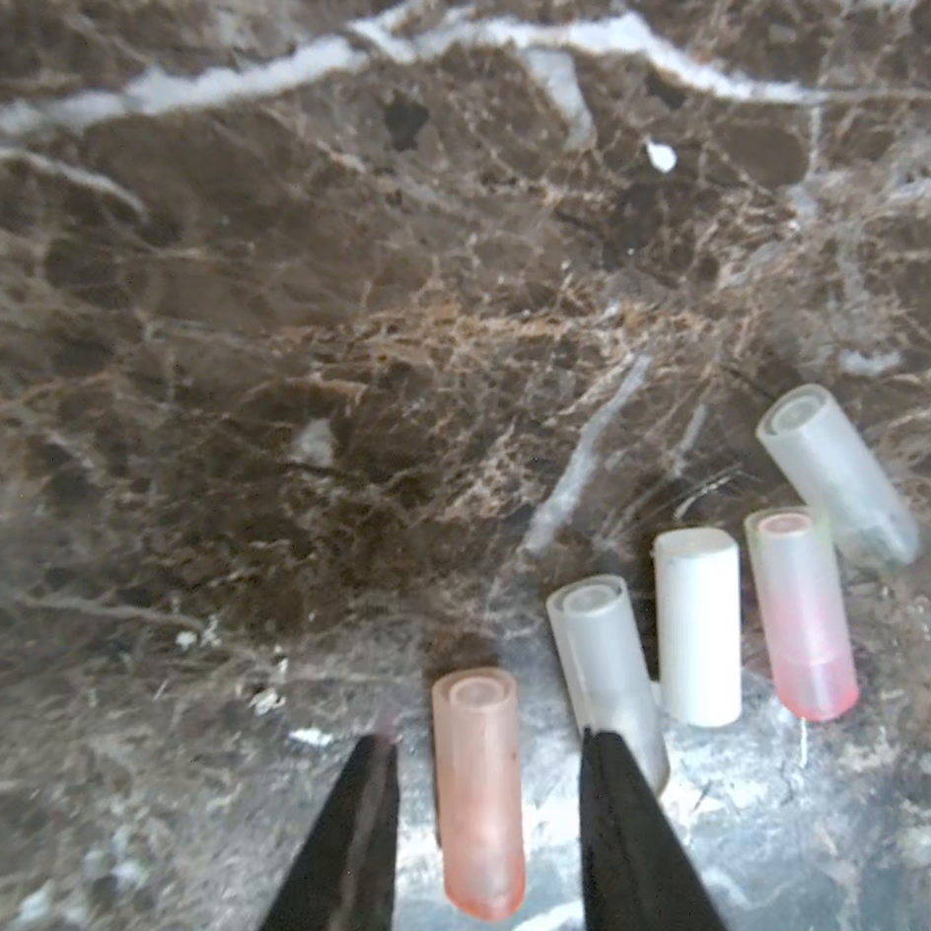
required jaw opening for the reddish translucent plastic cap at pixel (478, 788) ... 1.5 cm.
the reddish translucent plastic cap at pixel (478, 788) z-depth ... 11.3 cm.
